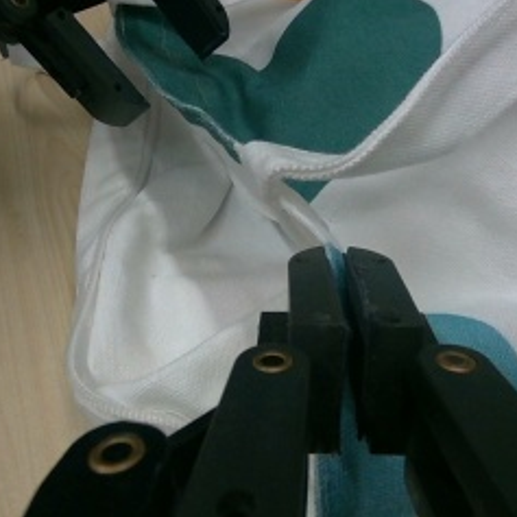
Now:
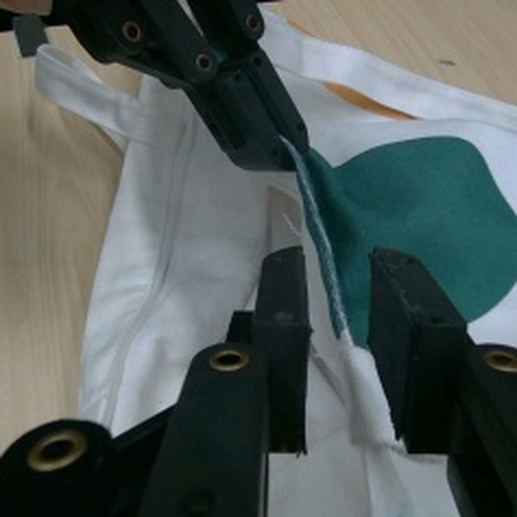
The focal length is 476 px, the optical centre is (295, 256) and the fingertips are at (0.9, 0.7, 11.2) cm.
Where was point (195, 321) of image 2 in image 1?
[173, 218]
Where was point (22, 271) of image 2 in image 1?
[22, 218]
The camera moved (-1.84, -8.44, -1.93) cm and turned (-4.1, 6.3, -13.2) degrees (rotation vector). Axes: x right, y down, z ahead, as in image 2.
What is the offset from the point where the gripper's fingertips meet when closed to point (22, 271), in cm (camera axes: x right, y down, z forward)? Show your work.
In image 1: (22, 218)
Lens distortion: small
Corrected for the turn = (22, 218) rotated by (4.1, -6.3, 13.2) degrees = (-35, 106)
Parallax in y = 106 − 271 = -165 px
Pixels from centre = 106 − 256 = -150 px
Depth = (focal length × move down − pixels from centre × move ahead) ÷ parallax = (476 × (-8.44) − (-150) × (-1.93)) ÷ (-165) = (-4017.44 − 289.5) ÷ (-165) = -4306.94 ÷ (-165) = 26.1 cm
Right of the camera = (x − centre x) × depth ÷ focal length = (22 − 295) × 26.1 ÷ 476 = -15.0 cm
Down from the camera = (y − centre y) × depth ÷ focal length = (271 − 256) × 26.1 ÷ 476 = 0.8 cm
From the fingertips = (right, down, depth) − fingertips = (-15.0, 0.8, 26.1) − (0.9, 0.7, 11.2) = (-15.9, 0.1, 14.9) cm
Would closing now pinch that exact spot? no
